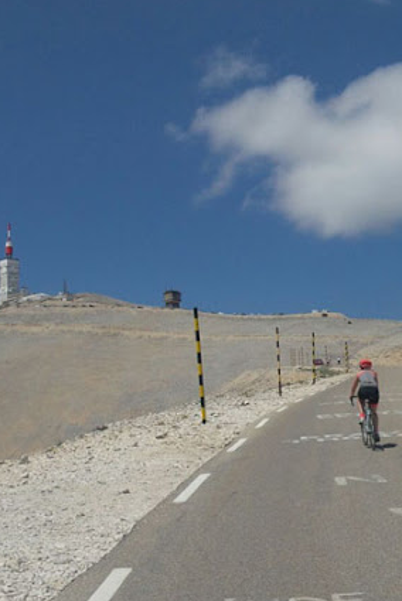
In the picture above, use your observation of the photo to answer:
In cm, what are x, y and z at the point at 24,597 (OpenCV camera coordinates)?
(-141, 238, 588)

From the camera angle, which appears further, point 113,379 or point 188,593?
point 113,379

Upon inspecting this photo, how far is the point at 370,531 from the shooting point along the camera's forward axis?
704 cm

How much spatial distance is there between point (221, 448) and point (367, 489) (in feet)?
19.8

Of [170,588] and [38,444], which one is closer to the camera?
[170,588]

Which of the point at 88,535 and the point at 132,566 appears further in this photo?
the point at 88,535

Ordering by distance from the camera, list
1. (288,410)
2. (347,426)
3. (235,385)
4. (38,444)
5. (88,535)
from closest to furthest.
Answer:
1. (88,535)
2. (347,426)
3. (288,410)
4. (38,444)
5. (235,385)

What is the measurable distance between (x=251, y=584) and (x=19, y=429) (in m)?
34.1

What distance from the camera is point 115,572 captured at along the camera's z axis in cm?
635

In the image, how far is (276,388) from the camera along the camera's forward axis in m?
35.4

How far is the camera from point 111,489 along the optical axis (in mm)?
10598

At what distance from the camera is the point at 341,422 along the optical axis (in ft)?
58.5

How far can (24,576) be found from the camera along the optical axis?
6.43 m

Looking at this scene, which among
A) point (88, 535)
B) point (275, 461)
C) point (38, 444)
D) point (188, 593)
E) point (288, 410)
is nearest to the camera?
point (188, 593)

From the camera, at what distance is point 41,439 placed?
35.3 m

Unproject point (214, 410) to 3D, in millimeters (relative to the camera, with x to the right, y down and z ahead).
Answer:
(441, 3628, 24054)

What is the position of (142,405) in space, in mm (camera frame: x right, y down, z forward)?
(-3287, 5898, 41232)

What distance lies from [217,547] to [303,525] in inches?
42.8

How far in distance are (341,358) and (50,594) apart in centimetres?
5715

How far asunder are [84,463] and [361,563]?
28.4ft

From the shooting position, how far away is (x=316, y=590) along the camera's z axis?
214 inches

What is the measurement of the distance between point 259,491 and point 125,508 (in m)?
1.74

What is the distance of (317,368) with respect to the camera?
161 feet
